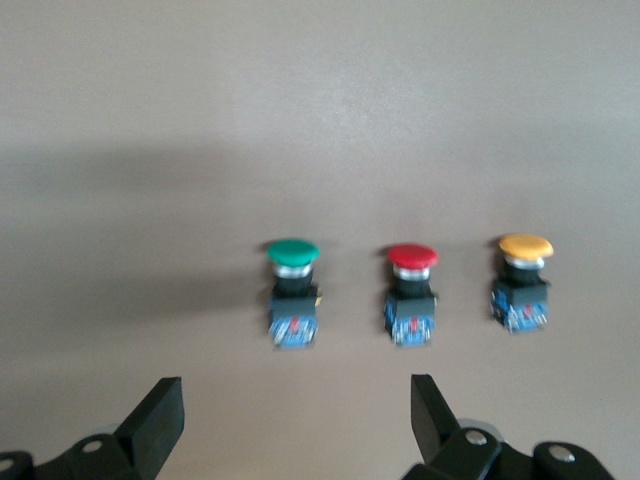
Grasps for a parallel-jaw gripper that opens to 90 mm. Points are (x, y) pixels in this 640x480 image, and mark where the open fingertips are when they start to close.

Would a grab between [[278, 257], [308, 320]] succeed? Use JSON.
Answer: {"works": false, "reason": "too_narrow"}

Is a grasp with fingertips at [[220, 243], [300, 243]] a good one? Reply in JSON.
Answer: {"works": false, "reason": "finger_hits_object"}

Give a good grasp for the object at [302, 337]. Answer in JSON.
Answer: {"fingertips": [[255, 291], [330, 289]]}

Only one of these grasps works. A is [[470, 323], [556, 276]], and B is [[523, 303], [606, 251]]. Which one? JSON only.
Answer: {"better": "A", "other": "finger_hits_object"}

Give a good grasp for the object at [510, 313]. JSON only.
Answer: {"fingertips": [[481, 296], [544, 275]]}

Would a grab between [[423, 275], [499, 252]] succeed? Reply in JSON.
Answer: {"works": false, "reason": "finger_hits_object"}

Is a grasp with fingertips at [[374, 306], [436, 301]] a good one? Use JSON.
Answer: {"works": true}

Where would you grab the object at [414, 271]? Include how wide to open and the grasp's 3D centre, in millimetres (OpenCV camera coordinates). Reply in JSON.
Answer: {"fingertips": [[373, 292], [440, 288]], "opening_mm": 58, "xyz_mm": [70, 40, 319]}

